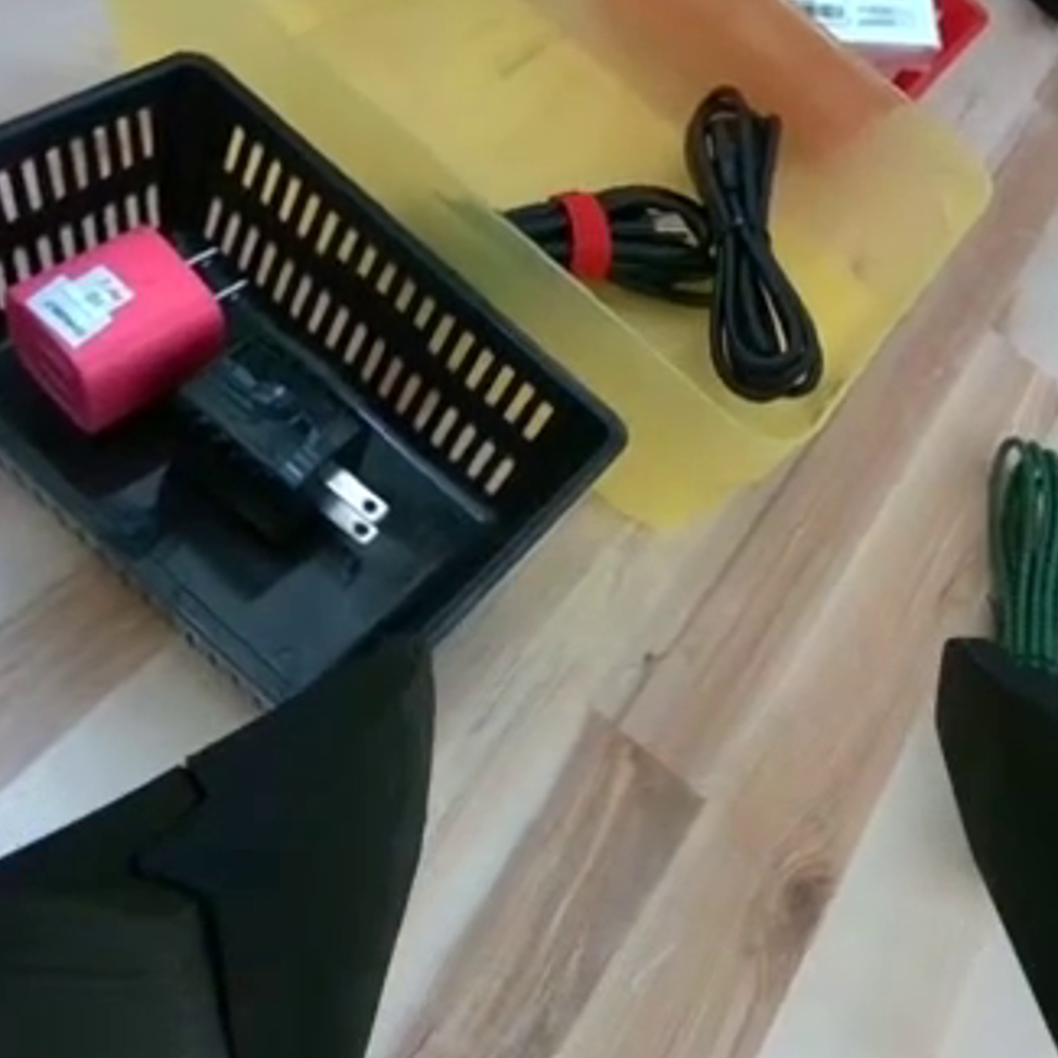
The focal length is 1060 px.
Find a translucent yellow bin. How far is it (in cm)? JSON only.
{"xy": [486, 50], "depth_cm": 40.6}
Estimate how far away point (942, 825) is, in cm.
31.5
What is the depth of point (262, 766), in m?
0.075
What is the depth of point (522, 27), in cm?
42.0
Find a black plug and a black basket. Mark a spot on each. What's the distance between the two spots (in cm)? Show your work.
Black plug: pixel (271, 450), depth ≈ 25.7 cm
Black basket: pixel (161, 151), depth ≈ 28.1 cm
Gap in the image plane ≈ 9.0 cm
Depth gap = 28.1 - 25.7 = 2.4 cm
Straight-line distance = sqrt(gap in the image plane^2 + depth gap^2) = sqrt(9.0^2 + 2.4^2) = 9.3 cm
